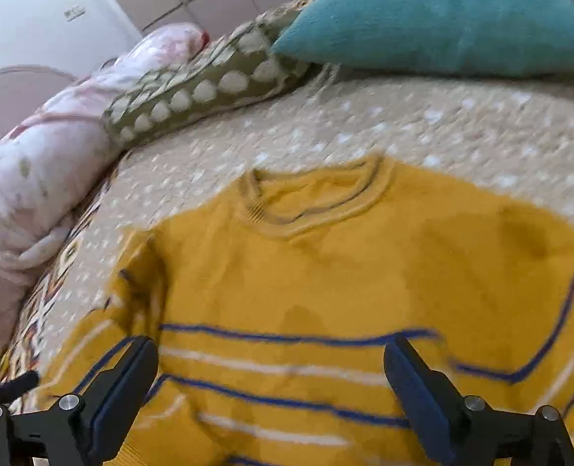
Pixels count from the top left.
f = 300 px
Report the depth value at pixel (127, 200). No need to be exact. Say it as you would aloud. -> Forty-two centimetres
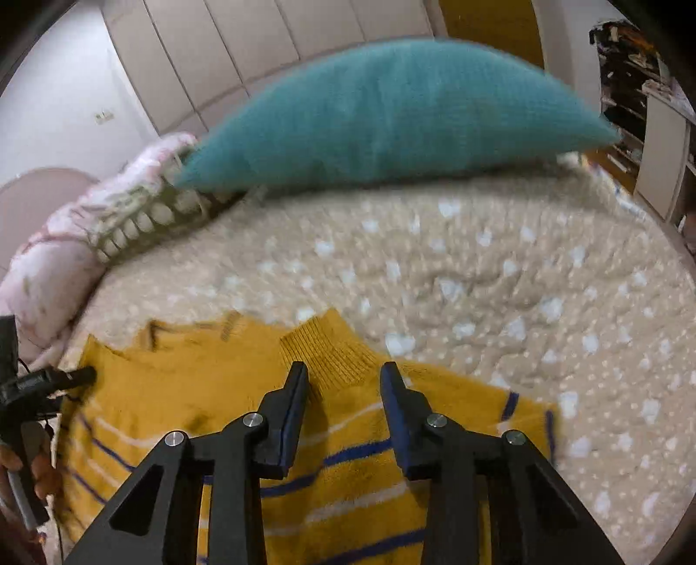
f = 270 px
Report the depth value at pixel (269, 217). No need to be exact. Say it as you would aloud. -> Twenty-six centimetres
